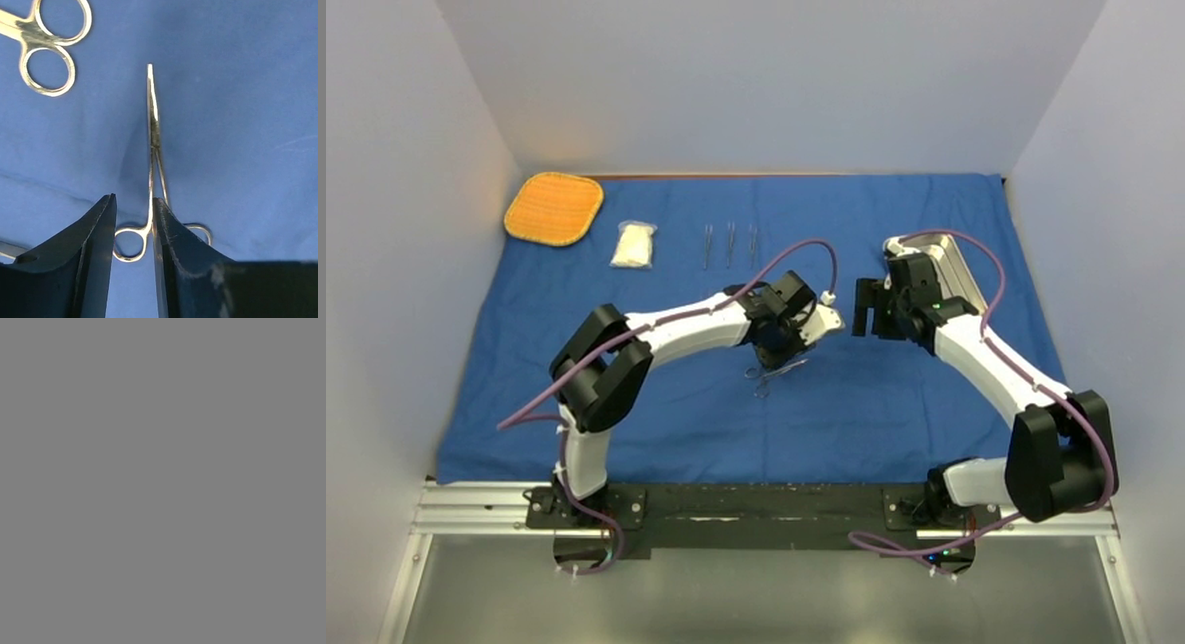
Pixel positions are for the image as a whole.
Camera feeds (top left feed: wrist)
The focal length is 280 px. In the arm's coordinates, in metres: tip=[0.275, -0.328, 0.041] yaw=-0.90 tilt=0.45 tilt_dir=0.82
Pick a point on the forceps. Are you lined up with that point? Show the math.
Forceps: pixel (152, 138)
Going straight down, the gripper lands at: (137, 180)
Gap right in the picture ≈ 0.008 m
Gap up in the picture ≈ 0.027 m
Picture right, in the arm's axes = (cos(yaw), sin(yaw)) = (cos(-0.90), sin(-0.90)) = (0.622, -0.783)
Picture up, in the arm's axes = (-sin(yaw), cos(yaw)) = (0.783, 0.622)
Move = gap right × picture right + gap up × picture up = 0.008 × (0.622, -0.783) + 0.027 × (0.783, 0.622) = (0.026, 0.011) m
New position = tip + move = (0.275, -0.328) + (0.026, 0.011) = (0.301, -0.317) m
Length of the move = √(0.026² + 0.011²) = 0.028 m
Lined up (within 0.02 m)? 0.028 ≥ 0.02, so no
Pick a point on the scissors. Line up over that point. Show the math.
Scissors: pixel (50, 38)
Going straight down, the gripper lands at: (137, 180)
Gap right in the picture ≈ -0.042 m
Gap up in the picture ≈ 0.078 m
Picture right, in the arm's axes = (cos(yaw), sin(yaw)) = (cos(-0.90), sin(-0.90)) = (0.622, -0.783)
Picture up, in the arm's axes = (-sin(yaw), cos(yaw)) = (0.783, 0.622)
Move = gap right × picture right + gap up × picture up = -0.042 × (0.622, -0.783) + 0.078 × (0.783, 0.622) = (0.035, 0.081) m
New position = tip + move = (0.275, -0.328) + (0.035, 0.081) = (0.310, -0.247) m
Length of the move = √(0.035² + 0.081²) = 0.088 m
Lined up before moving (within 0.02 m)? 0.088 ≥ 0.02, so no
